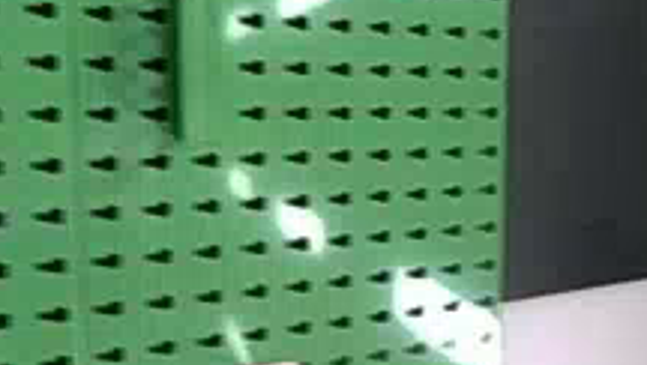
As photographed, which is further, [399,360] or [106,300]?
[399,360]

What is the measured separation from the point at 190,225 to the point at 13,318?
18.3 cm

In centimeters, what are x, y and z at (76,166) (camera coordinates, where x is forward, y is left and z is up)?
(67.4, 23.9, 1.7)

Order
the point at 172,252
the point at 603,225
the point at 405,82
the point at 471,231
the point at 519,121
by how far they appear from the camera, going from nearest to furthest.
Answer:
the point at 172,252
the point at 405,82
the point at 471,231
the point at 519,121
the point at 603,225

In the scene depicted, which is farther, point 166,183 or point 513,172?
point 513,172

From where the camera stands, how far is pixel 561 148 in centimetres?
92.4

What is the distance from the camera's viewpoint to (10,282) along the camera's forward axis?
2.200 ft

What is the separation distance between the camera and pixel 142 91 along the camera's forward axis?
2.237 ft

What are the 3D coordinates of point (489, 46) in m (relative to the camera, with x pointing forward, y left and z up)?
(0.788, -0.209, 0.171)

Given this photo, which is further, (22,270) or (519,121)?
(519,121)

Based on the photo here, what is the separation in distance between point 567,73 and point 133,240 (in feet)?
2.06

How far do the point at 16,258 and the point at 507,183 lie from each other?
60.7cm

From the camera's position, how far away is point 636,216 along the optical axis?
3.232 ft

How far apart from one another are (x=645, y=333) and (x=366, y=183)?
629 mm

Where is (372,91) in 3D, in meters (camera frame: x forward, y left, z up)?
(0.752, -0.059, 0.107)

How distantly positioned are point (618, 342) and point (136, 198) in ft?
2.63

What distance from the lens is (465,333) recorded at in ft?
2.73

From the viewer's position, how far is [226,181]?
71.7 cm

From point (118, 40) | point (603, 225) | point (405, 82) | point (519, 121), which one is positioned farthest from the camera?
point (603, 225)

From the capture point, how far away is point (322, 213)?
0.75m

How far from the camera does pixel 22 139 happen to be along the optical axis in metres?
0.66

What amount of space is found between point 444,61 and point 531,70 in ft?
0.62

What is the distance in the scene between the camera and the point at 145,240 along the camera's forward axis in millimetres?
701
